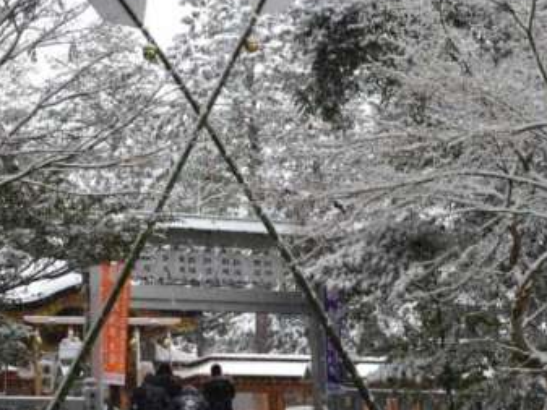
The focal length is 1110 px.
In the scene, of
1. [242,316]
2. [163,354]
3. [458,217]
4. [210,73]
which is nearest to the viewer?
[458,217]

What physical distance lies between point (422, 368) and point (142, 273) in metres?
4.12

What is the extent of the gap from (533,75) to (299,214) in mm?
5548

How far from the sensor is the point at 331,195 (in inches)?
423

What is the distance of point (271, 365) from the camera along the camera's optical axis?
24.3 m

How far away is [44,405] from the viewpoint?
46.2 ft

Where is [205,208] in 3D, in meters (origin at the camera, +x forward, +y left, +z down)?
(20.46, 1.26, 0.06)

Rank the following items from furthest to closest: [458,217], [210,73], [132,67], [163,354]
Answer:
[210,73] > [163,354] > [458,217] > [132,67]

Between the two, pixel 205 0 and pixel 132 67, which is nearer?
pixel 132 67

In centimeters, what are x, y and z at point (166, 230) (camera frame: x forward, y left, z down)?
(1524, 148, 36)

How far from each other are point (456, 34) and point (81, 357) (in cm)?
478

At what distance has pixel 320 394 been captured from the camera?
16.3 metres

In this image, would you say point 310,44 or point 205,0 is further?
point 205,0

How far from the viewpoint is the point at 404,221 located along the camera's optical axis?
14649mm

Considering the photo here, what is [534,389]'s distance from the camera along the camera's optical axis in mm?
17215

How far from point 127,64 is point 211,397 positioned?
20.3 feet

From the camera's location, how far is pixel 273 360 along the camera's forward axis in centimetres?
2472

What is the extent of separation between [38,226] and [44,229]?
0.30 ft

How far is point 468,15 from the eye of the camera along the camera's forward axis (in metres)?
12.8

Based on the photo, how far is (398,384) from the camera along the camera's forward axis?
1661 centimetres

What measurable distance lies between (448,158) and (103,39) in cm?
465

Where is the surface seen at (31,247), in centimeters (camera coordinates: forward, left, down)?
(1377, 304, 53)

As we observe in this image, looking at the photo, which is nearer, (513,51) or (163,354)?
(513,51)
